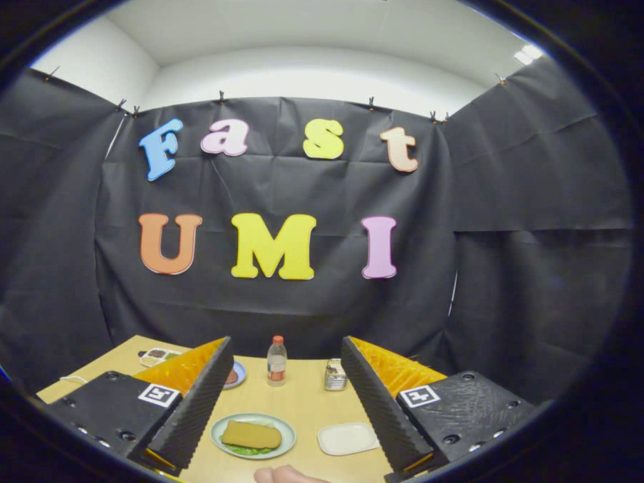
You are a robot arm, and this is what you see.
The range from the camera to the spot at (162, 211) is 0.854 m.
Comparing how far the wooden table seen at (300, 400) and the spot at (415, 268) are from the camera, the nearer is the wooden table seen at (300, 400).
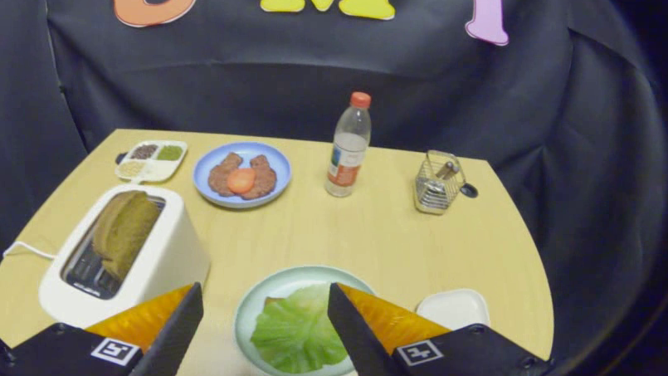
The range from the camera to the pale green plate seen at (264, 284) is 0.344 m.
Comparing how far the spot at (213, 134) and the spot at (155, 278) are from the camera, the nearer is the spot at (155, 278).
